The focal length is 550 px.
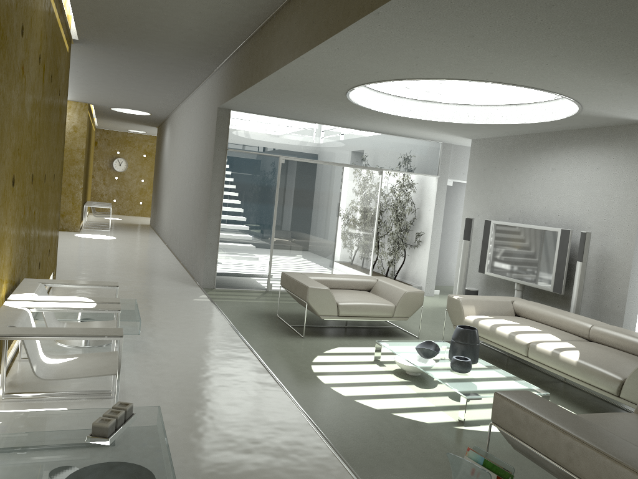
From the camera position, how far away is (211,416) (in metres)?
3.74

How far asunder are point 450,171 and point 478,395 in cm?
615

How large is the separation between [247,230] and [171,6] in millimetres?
3692

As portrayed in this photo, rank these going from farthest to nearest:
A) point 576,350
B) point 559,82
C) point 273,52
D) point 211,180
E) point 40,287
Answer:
point 211,180 → point 273,52 → point 576,350 → point 559,82 → point 40,287

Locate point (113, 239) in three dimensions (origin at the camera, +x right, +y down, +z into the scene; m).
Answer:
(-5.04, -0.01, 13.54)

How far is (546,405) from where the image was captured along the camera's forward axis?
115 inches

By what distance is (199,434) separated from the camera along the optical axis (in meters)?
3.46

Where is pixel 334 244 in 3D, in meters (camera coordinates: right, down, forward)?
(0.26, 0.08, 9.00)

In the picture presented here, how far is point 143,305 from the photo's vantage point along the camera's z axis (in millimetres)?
6825

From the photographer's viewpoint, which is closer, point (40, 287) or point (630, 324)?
point (40, 287)

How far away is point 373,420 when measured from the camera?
3.97 m

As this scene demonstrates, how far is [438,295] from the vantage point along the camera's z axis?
32.8 ft

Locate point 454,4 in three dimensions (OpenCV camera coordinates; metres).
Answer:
(0.76, -1.32, 3.11)

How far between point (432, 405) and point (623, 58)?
2.88 meters

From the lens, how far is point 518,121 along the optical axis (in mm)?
6804

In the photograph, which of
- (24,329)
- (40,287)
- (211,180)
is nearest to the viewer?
(24,329)

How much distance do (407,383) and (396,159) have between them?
16.9 ft

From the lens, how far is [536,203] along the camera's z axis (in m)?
7.37

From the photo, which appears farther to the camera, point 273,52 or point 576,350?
point 273,52

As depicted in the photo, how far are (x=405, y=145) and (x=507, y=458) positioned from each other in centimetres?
647

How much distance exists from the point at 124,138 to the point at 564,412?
2151 centimetres

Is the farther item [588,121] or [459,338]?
[588,121]

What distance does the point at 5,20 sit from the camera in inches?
123
